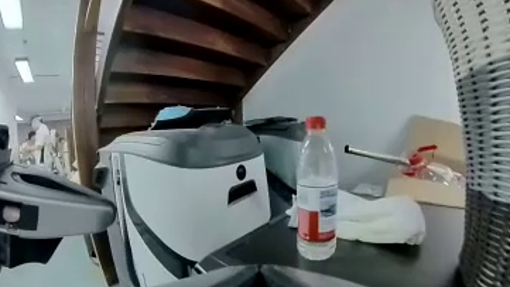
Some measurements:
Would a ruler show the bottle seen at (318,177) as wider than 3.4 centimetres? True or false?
True.
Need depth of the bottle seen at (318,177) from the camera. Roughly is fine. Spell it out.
Thirty centimetres.
